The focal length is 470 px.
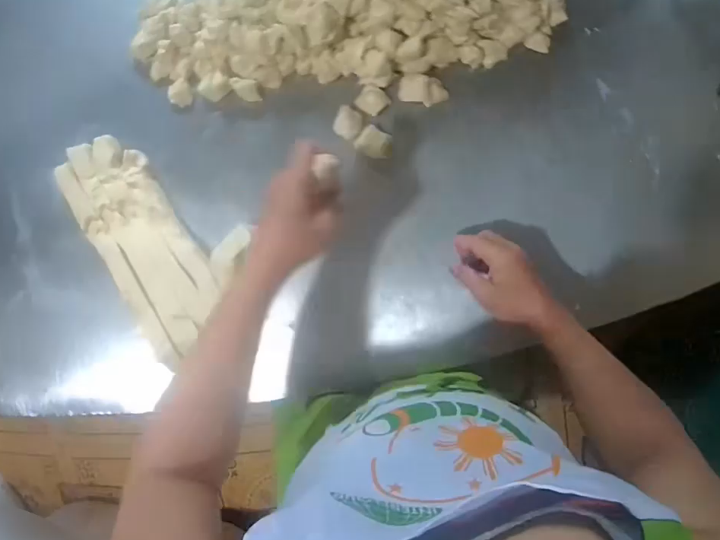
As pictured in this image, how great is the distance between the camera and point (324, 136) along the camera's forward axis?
0.609 meters

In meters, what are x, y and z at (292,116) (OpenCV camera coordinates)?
(-0.095, -0.214, 0.624)

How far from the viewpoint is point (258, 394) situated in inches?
27.63

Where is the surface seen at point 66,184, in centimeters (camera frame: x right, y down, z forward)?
(-44.9, -11.9, 60.4)

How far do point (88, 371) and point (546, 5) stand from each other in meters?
0.913

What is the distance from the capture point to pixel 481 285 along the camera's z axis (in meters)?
0.543

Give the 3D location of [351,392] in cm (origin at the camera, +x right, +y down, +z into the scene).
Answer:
(-1.1, 16.2, 60.2)

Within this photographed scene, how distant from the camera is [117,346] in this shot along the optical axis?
613 mm

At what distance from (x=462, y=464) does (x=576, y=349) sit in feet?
0.744

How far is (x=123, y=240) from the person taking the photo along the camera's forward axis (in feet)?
1.986

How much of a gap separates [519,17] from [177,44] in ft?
1.694

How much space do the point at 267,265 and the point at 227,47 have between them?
1.190 ft

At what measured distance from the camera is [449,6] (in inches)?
21.52

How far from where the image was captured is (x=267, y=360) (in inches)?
29.32

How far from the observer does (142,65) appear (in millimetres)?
628

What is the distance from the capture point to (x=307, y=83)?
0.631 metres
